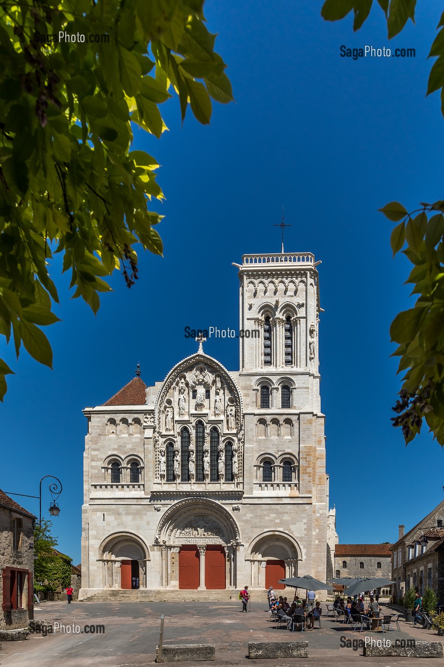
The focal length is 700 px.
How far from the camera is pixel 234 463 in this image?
49.0 m

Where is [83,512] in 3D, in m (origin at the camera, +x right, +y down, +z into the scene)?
(-9.63, 12.47, 48.97)

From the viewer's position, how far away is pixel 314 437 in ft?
161

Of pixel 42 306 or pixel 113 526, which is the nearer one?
pixel 42 306

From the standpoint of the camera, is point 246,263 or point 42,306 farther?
point 246,263

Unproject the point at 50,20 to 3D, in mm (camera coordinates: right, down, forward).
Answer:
(-816, -1490, 3342)

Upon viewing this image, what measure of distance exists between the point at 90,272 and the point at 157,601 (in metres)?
43.9

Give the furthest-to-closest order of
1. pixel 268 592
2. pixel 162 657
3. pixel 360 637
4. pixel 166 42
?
1. pixel 268 592
2. pixel 360 637
3. pixel 162 657
4. pixel 166 42

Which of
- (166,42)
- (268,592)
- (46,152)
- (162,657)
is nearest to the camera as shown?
(166,42)

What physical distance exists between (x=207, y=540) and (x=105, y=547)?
706cm

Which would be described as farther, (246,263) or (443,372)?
(246,263)

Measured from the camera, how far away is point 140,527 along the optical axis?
48.4 metres

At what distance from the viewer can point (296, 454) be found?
4841 centimetres

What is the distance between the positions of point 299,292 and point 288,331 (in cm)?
290

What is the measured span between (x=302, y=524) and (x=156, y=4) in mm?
46845

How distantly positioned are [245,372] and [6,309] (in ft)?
153

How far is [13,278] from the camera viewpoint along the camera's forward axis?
4.01 meters

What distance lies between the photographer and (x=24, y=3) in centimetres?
334

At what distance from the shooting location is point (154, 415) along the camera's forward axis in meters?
50.2

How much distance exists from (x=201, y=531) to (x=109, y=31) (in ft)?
157

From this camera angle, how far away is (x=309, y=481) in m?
47.6

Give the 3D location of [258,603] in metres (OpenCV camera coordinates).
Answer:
(2.21, 16.48, 42.91)

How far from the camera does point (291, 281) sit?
5122cm
